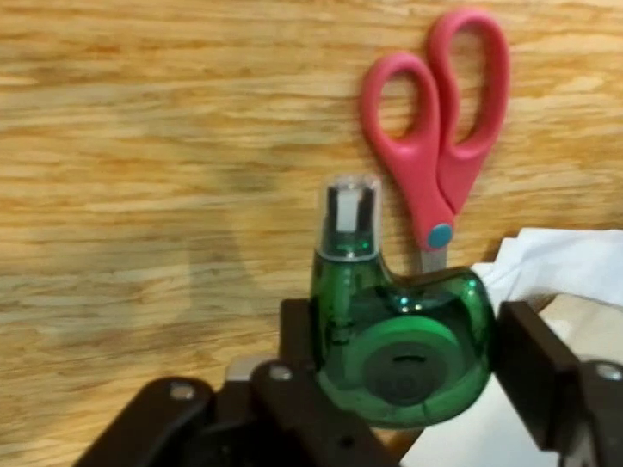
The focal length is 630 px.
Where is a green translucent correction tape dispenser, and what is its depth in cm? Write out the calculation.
Position in the image: (403, 334)
Endpoints: (311, 305), (487, 296)
Apparent size = sqrt((487 - 311)^2 + (305 - 296)^2) = 176 px
True size ≈ 4.4 cm
Depth = focal length * true size / apparent size = 630 * 4.4 / 176 = 15.8 cm
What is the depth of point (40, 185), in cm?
17.2
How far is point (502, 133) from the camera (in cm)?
21.4
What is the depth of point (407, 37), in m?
0.182
